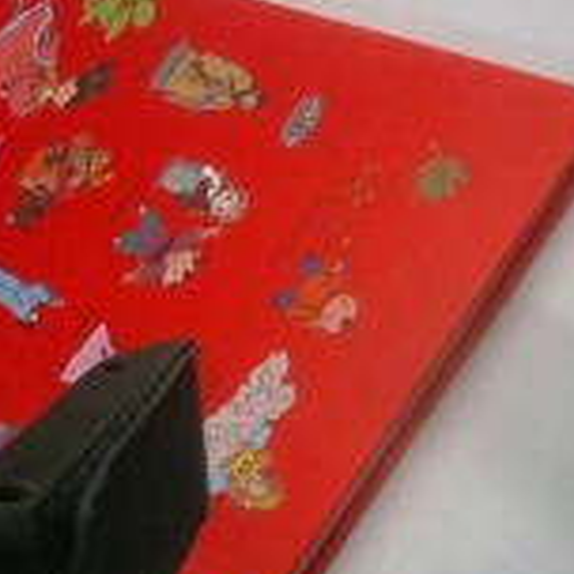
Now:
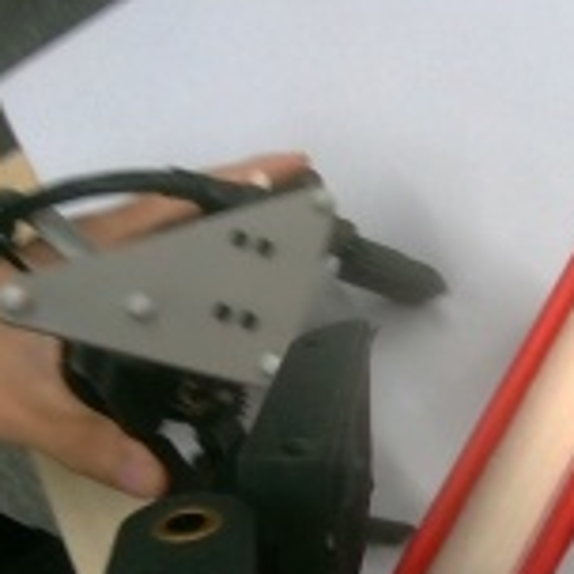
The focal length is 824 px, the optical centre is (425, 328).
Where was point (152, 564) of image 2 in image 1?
on the gripper
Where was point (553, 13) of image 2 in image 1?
out of view
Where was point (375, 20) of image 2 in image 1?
out of view
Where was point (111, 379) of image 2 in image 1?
out of view
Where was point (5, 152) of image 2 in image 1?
out of view
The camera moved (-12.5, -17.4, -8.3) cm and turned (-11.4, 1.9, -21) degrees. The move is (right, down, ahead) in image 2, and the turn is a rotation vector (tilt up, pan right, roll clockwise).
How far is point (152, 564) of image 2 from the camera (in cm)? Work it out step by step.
Same point in image 1: it moves with the camera, so can't triangulate
Estimated depth ≈ 6.4 cm
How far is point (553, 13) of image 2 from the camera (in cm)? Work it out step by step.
Same point in image 1: out of view, so can't triangulate
Estimated depth ≈ 37.8 cm
